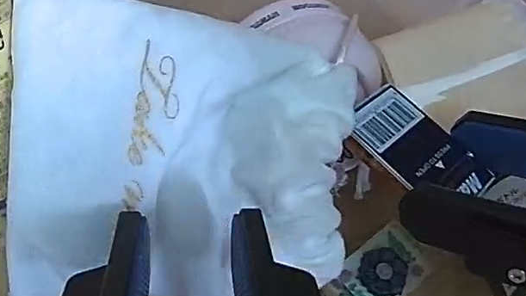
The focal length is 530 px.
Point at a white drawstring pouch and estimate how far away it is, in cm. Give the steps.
Pixel: (182, 118)
Opposite edges: (10, 152), (333, 174)
Apparent span = √((333 − 10)² + (174 − 152)²) = 324 px
Real span ≈ 8.3 cm
Distance from the camera = focal length × real span ÷ apparent span = 530 × 8.3 ÷ 324 = 13.6 cm
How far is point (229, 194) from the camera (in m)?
0.131
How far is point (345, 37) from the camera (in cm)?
17.3
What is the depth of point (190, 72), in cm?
13.0
